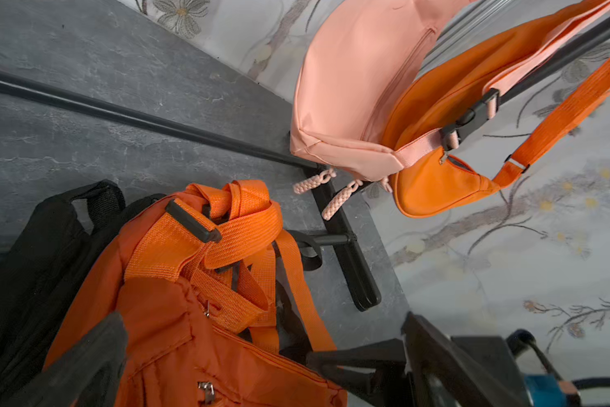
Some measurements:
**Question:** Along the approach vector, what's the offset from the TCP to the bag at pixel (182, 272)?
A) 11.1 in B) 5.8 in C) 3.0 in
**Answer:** C

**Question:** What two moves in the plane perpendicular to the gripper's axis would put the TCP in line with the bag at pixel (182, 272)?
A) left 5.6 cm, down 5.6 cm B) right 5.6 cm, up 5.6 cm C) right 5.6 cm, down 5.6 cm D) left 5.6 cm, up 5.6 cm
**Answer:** A

